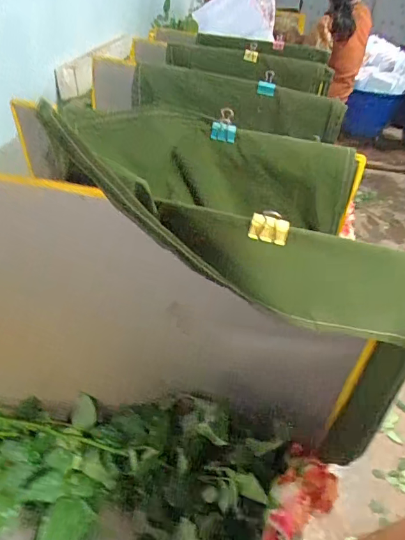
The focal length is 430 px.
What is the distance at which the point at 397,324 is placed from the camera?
0.396 metres

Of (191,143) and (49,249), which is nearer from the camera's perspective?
(49,249)

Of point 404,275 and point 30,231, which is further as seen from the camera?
point 30,231

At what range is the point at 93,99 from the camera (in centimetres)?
100.3

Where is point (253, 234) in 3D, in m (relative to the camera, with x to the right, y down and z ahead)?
(0.047, -0.032, 0.395)

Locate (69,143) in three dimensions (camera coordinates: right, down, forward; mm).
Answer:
(-108, -104, 354)

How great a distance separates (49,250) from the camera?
1.660ft

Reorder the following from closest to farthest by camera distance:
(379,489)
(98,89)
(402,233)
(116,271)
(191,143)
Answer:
(116,271) → (191,143) → (98,89) → (379,489) → (402,233)

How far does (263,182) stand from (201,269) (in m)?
0.287

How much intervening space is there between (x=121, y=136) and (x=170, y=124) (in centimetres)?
6.6

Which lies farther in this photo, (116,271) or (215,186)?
(215,186)

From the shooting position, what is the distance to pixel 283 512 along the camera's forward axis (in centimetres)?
46.9

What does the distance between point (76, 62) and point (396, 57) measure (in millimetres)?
1766

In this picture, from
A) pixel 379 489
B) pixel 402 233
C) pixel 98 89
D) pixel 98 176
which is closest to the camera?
pixel 98 176

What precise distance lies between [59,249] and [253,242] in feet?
0.782

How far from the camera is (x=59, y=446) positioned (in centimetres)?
54.8

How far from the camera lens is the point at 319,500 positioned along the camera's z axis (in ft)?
1.625

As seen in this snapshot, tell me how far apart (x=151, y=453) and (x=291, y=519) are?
0.565 feet

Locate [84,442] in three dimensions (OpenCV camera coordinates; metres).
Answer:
(-0.151, 0.220, 0.550)

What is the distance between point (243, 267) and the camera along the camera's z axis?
41.6 centimetres

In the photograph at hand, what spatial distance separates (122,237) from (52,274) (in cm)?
10.7

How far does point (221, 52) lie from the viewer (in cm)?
106.0

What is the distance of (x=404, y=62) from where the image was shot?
2403 millimetres
